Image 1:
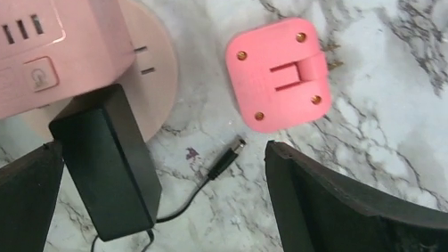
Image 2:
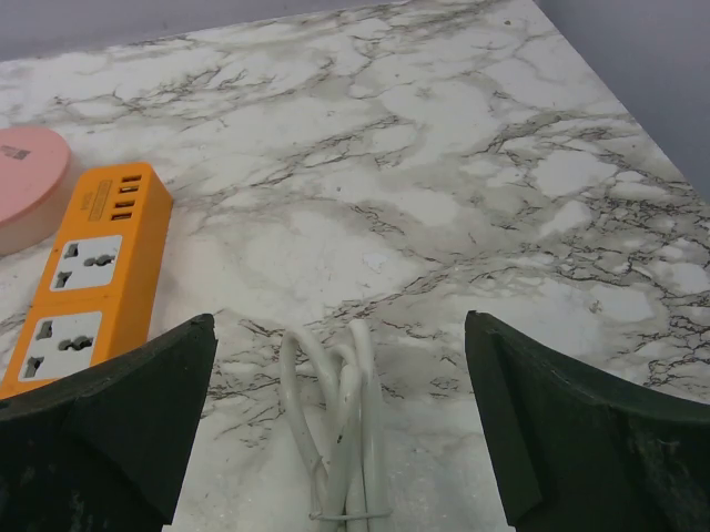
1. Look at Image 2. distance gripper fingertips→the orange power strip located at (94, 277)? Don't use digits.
Sixteen centimetres.
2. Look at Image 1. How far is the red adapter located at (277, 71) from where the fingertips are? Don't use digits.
Ten centimetres.
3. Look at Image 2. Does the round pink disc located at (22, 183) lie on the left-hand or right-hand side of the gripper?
Left.
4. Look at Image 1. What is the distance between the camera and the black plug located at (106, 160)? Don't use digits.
Seventeen centimetres.
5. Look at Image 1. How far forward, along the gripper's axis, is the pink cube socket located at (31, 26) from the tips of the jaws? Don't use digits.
Three centimetres.
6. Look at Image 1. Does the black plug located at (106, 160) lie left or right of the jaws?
Left.
